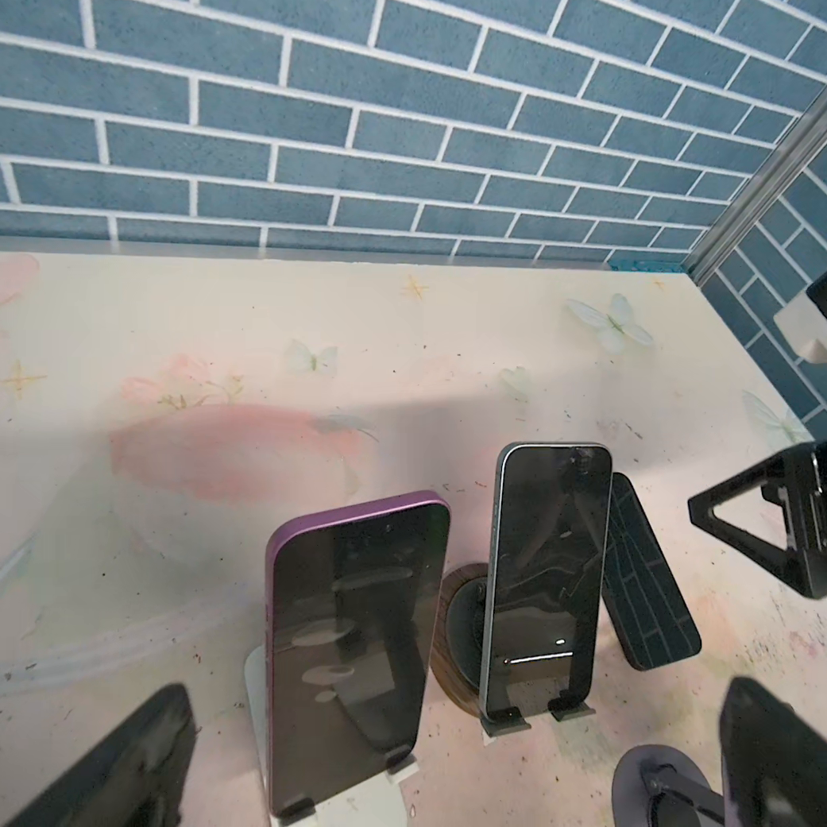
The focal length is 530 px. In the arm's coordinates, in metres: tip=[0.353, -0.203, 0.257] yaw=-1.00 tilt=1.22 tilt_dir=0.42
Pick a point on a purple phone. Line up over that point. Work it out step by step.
Purple phone: at (354, 560)
Where the gripper would land: (292, 805)
Offset right in the image ≈ -0.005 m (as if seen from straight overhead; perspective puts the point's pixel right of the landing spot)
Offset up in the image ≈ 0.058 m
Image right, in the arm's axes = (cos(yaw), sin(yaw)) = (cos(-1.00), sin(-1.00)) = (0.540, -0.841)
Image up, in the arm's axes = (-sin(yaw), cos(yaw)) = (0.841, 0.540)
Move = offset right · image right + offset up · image up = -0.005 · (0.540, -0.841) + 0.058 · (0.841, 0.540) = (0.046, 0.036) m
Goal = tip + move = (0.353, -0.203) + (0.046, 0.036) = (0.399, -0.167) m
Length of the move = √(0.046² + 0.036²) = 0.058 m
Lined up before moving (within 0.02 m)? 0.058 ≥ 0.02, so no
